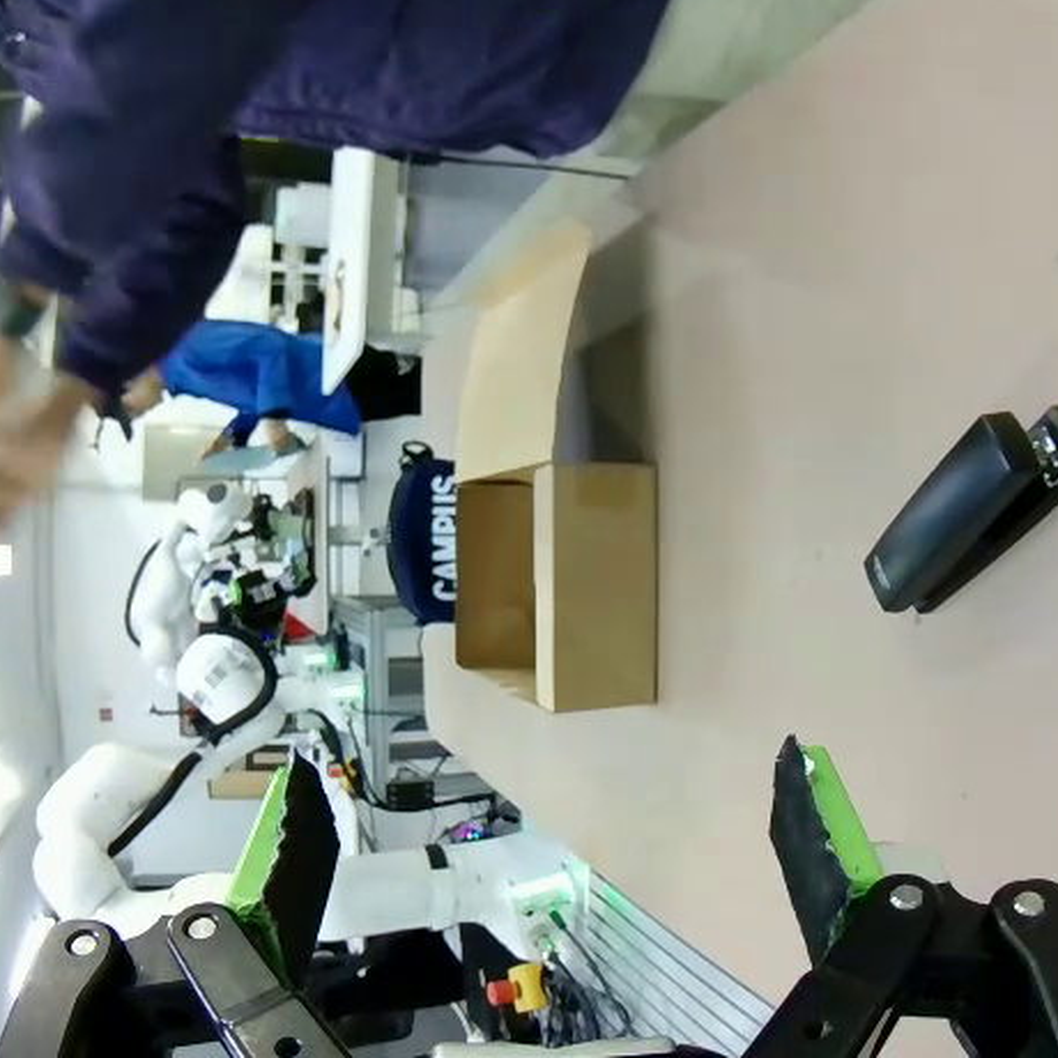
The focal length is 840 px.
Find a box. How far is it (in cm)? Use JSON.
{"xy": [560, 527], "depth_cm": 59.1}
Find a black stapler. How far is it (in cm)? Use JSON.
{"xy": [1003, 477], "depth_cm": 28.2}
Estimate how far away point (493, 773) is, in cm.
97.9
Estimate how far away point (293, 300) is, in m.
4.577
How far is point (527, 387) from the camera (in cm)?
64.9
